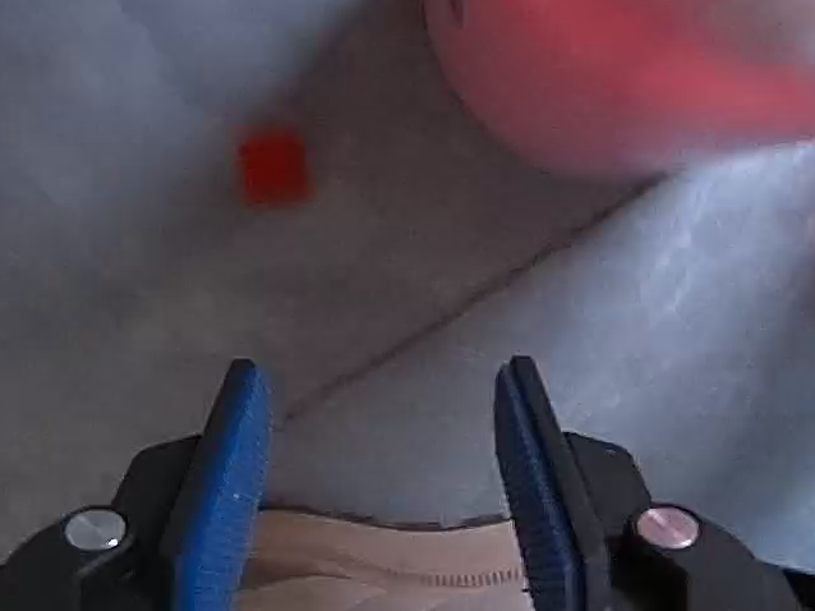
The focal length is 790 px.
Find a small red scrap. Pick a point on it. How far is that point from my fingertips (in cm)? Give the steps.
Where the fingertips would meet: pixel (386, 397), depth ~ 13.1 cm
Small red scrap: pixel (276, 166), depth ~ 36.8 cm
Ahead = object depth - fingertip depth = 36.8 - 13.1 = 23.7 cm
Right of the fingertips ~ -5.2 cm
Down from the fingertips ~ -4.7 cm
Straight-line distance = sqrt(ahead**2 + right**2 + down**2) = sqrt(23.7**2 + (-5.2)**2 + (-4.7)**2) = 24.7 cm
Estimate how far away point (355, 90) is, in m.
0.376
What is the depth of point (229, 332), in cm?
36.3
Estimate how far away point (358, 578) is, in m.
0.335
